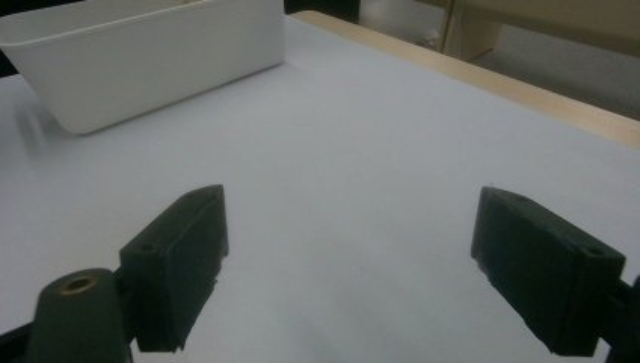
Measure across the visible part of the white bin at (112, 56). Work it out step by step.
Real size ≈ 25.6 cm
Opposite edges: (24, 78), (283, 31)
Apparent size = √((283 − 24)² + (78 − 31)²) = 263 px
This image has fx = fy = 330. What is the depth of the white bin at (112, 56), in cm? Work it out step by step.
Distance from the camera = focal length × real size / apparent size = 330 × 25.6 / 263 = 32.1 cm
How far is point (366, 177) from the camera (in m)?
0.272
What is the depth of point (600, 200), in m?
0.246
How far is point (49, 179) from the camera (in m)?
0.280
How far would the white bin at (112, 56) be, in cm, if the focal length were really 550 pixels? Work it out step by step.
Distance from the camera = focal length × real size / apparent size = 550 × 25.6 / 263 = 53.5 cm
